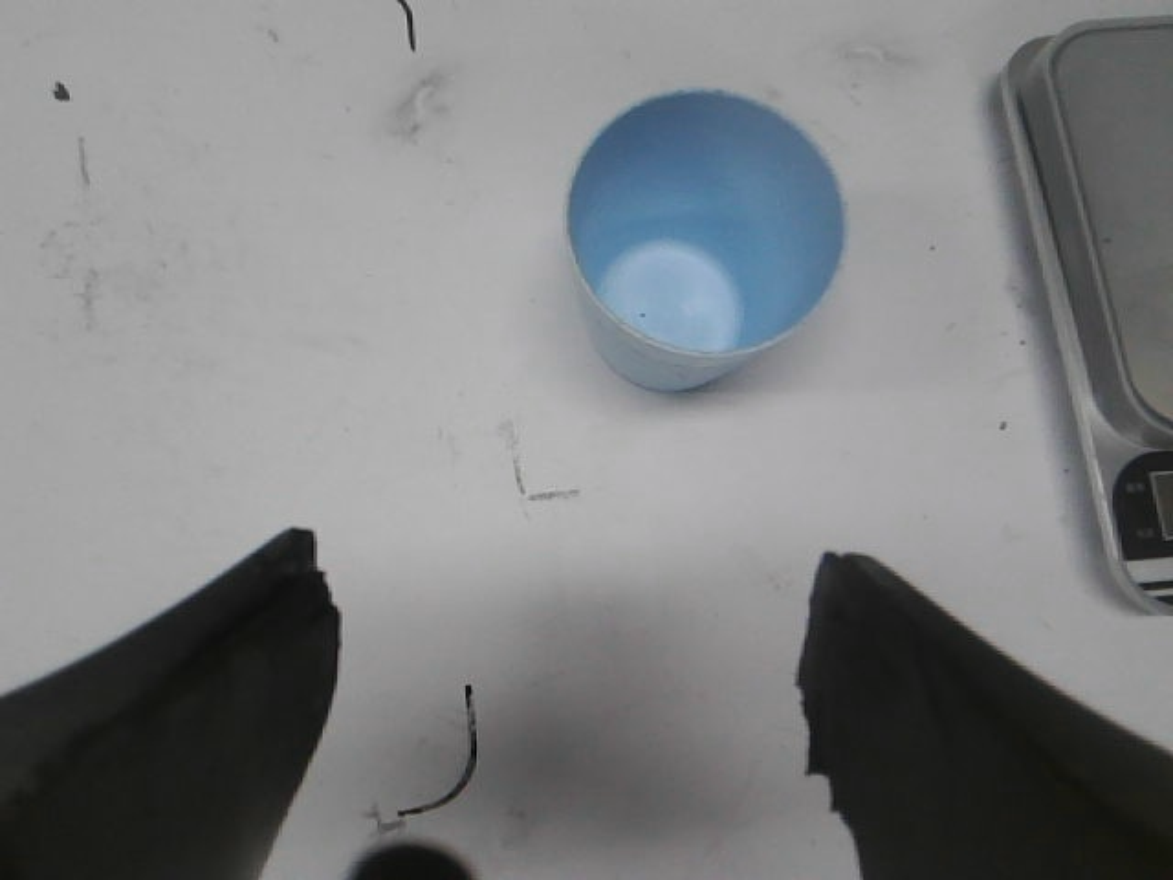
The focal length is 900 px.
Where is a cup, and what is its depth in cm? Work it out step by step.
Location: (702, 206)
Edges: (576, 261), (842, 208)
Size in the image = √((842 - 576)² + (261 - 208)²) = 271 px
Physical size ≈ 8.5 cm
Depth = focal length × physical size / size in the image = 900 × 8.5 / 271 = 28.2 cm
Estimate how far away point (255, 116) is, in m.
0.329
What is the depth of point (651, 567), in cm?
29.6
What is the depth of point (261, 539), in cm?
29.2
